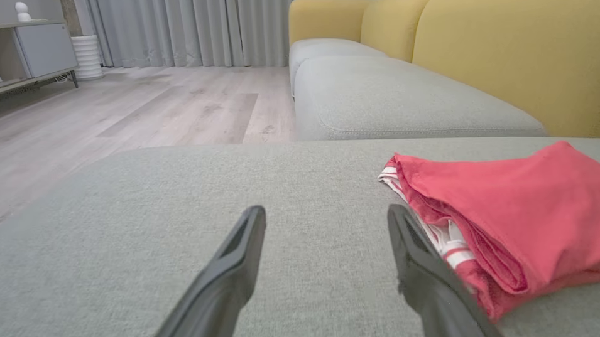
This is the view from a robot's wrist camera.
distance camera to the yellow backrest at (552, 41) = 700 mm
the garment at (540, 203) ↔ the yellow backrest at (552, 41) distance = 734 mm
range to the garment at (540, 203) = 212 mm
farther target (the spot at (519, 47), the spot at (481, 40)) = The spot at (481, 40)
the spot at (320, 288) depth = 202 mm
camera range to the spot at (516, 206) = 211 mm
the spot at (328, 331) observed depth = 175 mm
